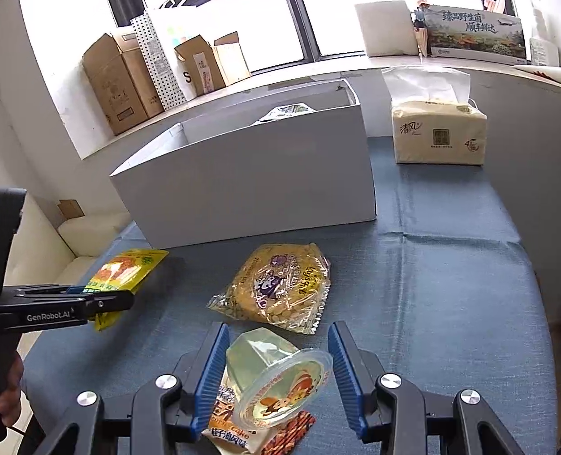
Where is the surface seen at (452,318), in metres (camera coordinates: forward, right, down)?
(0.160, 0.123, 0.061)

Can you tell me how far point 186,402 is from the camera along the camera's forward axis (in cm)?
6.5

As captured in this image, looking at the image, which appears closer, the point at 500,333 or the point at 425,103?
the point at 500,333

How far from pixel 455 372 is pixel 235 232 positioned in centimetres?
25.3

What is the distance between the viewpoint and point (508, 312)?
0.473 ft

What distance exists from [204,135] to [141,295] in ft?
0.962

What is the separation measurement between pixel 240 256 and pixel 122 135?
72.8 cm

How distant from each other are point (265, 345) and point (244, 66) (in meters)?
1.066

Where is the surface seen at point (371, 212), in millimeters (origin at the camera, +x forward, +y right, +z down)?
(266, 91, -16)

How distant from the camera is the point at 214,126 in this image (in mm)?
436

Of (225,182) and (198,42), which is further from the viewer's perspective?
(198,42)

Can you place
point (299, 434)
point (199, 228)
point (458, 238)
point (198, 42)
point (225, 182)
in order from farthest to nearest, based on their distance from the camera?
point (198, 42)
point (199, 228)
point (225, 182)
point (458, 238)
point (299, 434)

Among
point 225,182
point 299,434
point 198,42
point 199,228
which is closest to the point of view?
point 299,434

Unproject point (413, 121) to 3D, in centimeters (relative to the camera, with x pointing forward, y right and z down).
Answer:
(30.8, 17.1, -14.2)

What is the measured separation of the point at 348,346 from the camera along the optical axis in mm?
93

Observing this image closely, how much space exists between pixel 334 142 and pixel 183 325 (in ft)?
0.690

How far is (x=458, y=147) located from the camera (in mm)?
303

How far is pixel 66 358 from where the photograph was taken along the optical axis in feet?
0.728

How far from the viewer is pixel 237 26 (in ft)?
2.908

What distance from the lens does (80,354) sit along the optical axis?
0.222 metres

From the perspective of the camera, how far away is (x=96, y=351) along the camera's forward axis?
22.1 centimetres

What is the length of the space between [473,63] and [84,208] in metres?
1.419

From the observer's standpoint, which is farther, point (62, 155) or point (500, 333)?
point (62, 155)
